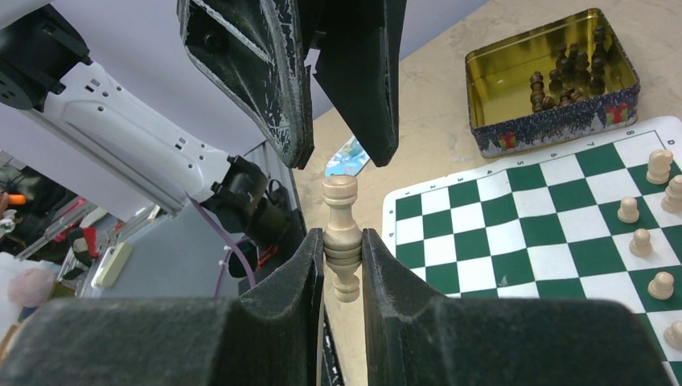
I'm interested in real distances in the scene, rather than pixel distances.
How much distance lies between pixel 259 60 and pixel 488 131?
13.99 inches

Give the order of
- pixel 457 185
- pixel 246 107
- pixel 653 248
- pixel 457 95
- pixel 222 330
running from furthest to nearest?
pixel 457 95 > pixel 457 185 > pixel 653 248 > pixel 246 107 > pixel 222 330

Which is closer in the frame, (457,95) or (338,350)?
(338,350)

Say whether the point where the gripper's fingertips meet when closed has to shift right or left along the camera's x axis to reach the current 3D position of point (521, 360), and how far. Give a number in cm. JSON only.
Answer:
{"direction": "right", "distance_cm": 1.7}

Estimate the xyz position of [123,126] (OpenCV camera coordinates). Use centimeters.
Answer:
(-25.5, -8.2, 39.3)

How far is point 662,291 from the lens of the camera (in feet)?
0.899

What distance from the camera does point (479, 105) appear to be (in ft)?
1.674

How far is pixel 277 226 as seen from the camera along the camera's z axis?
0.536 m

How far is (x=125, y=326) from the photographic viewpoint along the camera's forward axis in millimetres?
32

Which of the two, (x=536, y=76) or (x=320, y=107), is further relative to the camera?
(x=320, y=107)

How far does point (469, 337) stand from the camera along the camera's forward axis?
0.032 meters

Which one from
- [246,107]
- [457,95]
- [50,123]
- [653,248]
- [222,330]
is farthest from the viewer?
[50,123]

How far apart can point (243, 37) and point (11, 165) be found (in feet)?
3.417

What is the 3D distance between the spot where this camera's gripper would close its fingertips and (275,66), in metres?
0.072

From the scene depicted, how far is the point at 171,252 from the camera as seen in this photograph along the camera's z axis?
2.316ft

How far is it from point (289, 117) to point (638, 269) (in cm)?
34.0

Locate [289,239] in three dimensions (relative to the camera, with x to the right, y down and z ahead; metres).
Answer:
(-0.089, 0.063, 0.542)

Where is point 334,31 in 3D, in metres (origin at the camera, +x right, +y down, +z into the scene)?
(-0.006, -0.076, 0.157)

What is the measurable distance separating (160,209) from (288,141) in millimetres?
849

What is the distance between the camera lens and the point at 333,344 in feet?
1.348

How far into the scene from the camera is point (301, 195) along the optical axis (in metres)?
0.614

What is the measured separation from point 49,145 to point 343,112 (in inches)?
36.97

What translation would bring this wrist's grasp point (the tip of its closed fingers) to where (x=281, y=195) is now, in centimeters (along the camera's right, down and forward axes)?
(-11.4, -2.2, 46.1)

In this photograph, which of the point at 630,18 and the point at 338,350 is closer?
the point at 338,350

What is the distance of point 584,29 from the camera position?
45.3 cm

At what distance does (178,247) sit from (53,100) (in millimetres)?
400

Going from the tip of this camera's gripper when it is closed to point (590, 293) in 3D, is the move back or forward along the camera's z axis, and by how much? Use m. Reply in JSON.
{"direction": "forward", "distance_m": 0.157}
